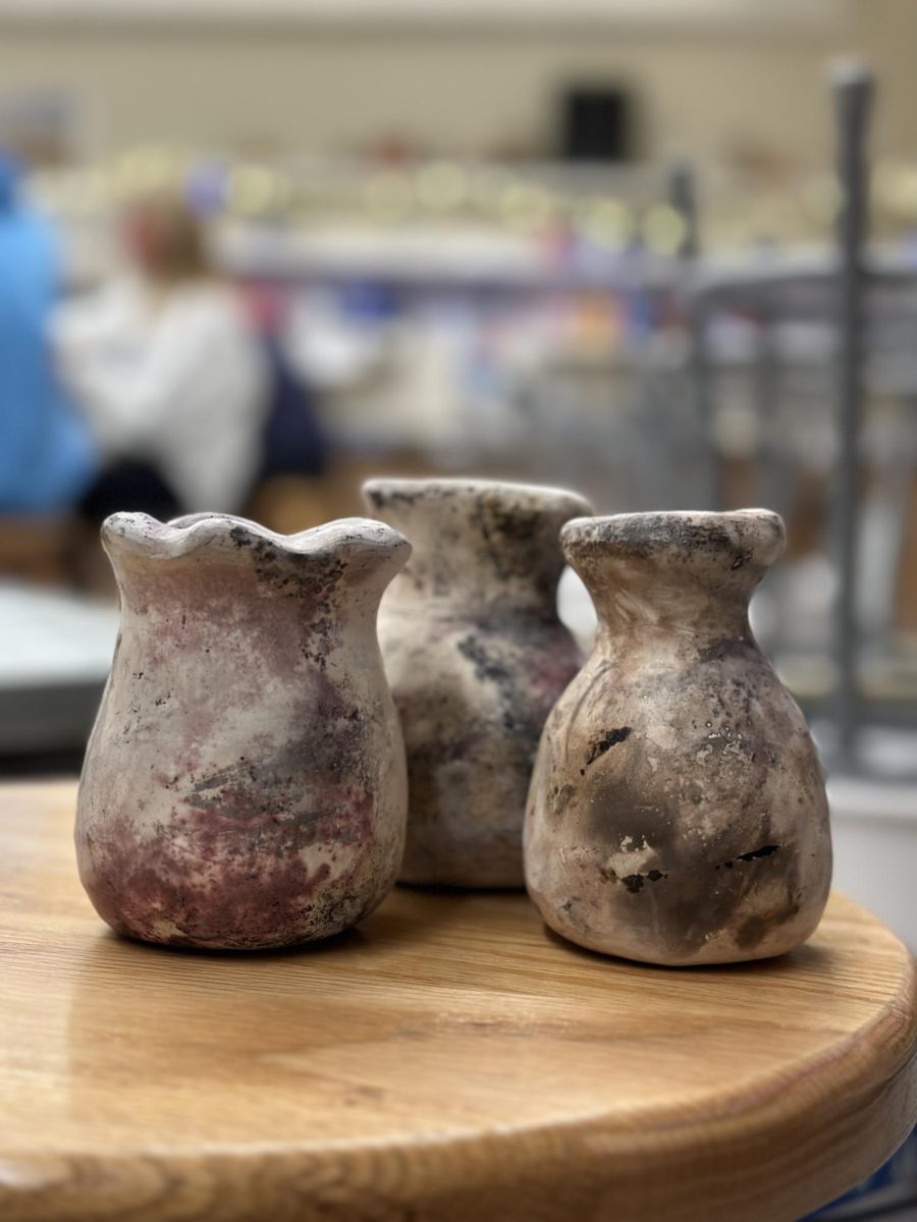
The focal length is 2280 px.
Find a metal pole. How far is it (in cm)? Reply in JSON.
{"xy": [851, 379], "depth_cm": 223.3}
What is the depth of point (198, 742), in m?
1.390
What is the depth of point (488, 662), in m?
1.555
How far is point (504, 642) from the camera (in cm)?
156.9
